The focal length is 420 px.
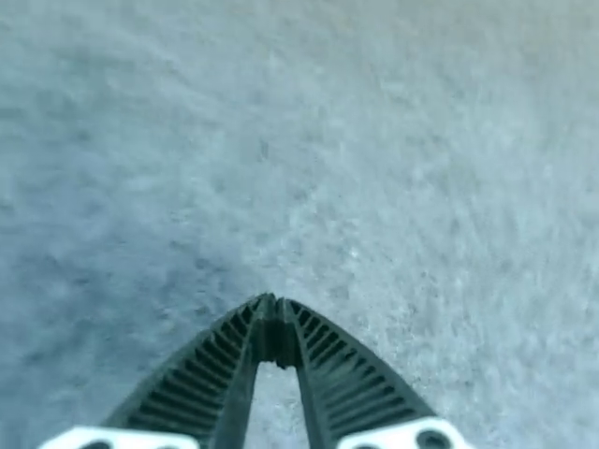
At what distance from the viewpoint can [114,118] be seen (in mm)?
188

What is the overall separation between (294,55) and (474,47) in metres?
0.109

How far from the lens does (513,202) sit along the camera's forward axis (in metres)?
0.213

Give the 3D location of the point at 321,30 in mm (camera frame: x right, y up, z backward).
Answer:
(6, 106, -231)

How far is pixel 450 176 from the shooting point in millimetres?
211

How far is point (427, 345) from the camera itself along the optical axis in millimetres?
177

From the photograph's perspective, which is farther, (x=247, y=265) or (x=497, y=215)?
(x=497, y=215)

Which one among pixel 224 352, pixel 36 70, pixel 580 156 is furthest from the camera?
pixel 580 156

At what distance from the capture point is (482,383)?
176mm

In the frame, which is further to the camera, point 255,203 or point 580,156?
point 580,156

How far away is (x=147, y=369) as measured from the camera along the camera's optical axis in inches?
6.03

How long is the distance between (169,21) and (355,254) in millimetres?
149

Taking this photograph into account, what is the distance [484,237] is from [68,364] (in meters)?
0.182

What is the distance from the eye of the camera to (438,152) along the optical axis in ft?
0.707

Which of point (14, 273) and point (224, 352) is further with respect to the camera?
point (14, 273)

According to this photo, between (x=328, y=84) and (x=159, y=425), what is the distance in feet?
0.596

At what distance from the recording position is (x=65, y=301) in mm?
157

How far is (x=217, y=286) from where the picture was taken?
0.552 ft

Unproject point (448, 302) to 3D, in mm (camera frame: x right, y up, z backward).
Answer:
(61, -34, -186)

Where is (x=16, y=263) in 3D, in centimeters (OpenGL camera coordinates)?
(-11.0, -1.4, -15.9)

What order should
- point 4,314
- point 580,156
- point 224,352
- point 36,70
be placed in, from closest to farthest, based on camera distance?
point 224,352, point 4,314, point 36,70, point 580,156

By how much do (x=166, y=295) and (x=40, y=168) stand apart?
75 millimetres

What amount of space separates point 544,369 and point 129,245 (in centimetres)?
18.2
